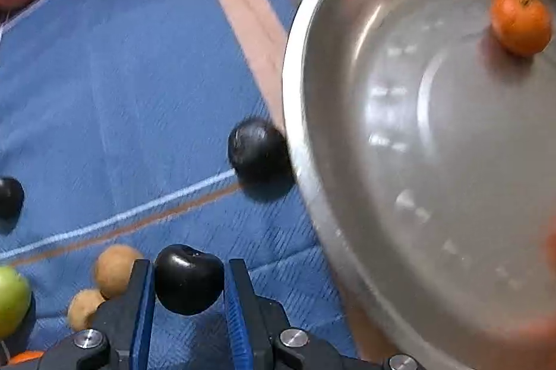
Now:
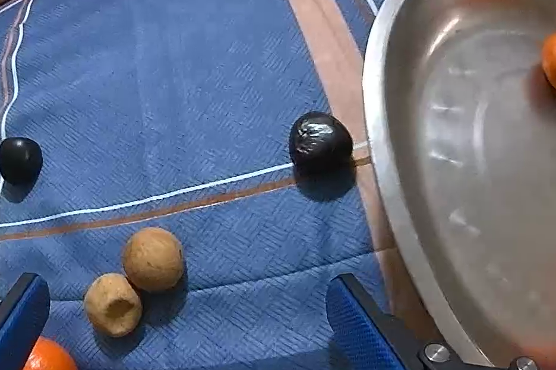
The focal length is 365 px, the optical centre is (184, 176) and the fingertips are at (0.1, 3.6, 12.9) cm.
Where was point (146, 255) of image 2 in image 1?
[109, 271]
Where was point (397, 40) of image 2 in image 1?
[320, 32]
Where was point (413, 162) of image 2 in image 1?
[349, 153]
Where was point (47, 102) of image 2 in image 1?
[21, 139]
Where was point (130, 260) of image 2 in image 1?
[98, 277]
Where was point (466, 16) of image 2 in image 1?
out of view
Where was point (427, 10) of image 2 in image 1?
out of view
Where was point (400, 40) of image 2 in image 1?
[325, 32]
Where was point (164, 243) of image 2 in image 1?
[124, 259]
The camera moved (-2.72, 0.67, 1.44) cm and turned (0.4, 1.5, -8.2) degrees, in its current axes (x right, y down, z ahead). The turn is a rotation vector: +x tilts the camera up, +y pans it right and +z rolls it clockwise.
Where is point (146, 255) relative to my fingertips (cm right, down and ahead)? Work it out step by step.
Match in image 1: (109, 271)
Lens distortion: small
Without the rotation = (109, 271) rotated by (-0.4, -1.5, 8.2) degrees = (86, 262)
Shift in x = 86 - 146 = -60 px
Pixels from centre = 86 - 184 = -98 px
Depth = (focal length · move right - pixels from centre · move ahead) / shift = (365 · (-2.72) - (-98) · 1.44) / (-60) = (-992.8 - (-141.12)) / (-60) = -851.68 / (-60) = 14.2 cm
Right of the camera = (x - centre x) · depth / focal length = (146 - 184) · 14.2 / 365 = -1.5 cm
Down from the camera = (y - centre y) · depth / focal length = (255 - 176) · 14.2 / 365 = 3.1 cm
From the fingertips = (right, down, depth) - fingertips = (-1.5, 3.1, 14.2) - (0.1, 3.6, 12.9) = (-1.6, -0.5, 1.3) cm
Would closing now pinch that exact spot? maybe
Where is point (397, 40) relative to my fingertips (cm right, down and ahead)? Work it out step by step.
Match in image 1: (320, 32)
Lens distortion: too large to triangulate
Depth by eye ≈ 13.0 cm
Right of the camera ≈ 9.2 cm
Down from the camera ≈ -5.9 cm
From the fingertips = (right, down, depth) - fingertips = (9.2, -5.9, 13.0) - (0.1, 3.6, 12.9) = (9.1, -9.5, 0.1) cm
Would closing now pinch that exact spot? no
